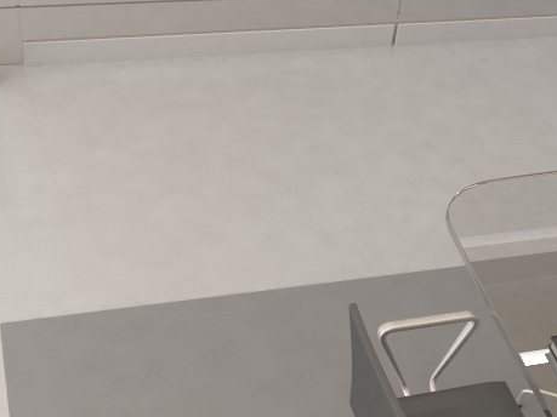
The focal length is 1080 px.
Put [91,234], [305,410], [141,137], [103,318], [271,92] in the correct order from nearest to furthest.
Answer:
[305,410], [103,318], [91,234], [141,137], [271,92]

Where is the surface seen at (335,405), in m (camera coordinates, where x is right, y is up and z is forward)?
(0.18, -0.62, 3.36)

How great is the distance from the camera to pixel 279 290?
148 inches

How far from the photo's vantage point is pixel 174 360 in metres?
3.46

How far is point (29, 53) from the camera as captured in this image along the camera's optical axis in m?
4.71

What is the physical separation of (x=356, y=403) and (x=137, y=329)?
1067mm

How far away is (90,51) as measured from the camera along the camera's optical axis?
4780 mm

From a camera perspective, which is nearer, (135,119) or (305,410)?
(305,410)

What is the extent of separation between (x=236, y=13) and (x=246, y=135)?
2.23 ft

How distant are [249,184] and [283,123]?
1.53 ft

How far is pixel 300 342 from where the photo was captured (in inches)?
140

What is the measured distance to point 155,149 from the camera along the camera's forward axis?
435 centimetres

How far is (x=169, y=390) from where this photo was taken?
336 cm

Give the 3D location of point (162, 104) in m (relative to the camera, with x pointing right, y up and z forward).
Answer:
(-0.49, 0.44, 4.61)

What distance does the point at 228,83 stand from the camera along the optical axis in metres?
4.79

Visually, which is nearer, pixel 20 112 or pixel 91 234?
pixel 91 234

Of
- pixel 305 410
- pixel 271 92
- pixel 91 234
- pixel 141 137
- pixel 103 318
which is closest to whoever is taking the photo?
pixel 305 410

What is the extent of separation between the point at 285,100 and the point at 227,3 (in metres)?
0.51

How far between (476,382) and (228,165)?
1394 millimetres

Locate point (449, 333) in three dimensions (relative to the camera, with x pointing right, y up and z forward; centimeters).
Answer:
(59, -43, 365)

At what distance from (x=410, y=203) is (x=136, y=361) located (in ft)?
4.41

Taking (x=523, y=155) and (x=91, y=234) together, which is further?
(x=523, y=155)

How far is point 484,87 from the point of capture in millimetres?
4944
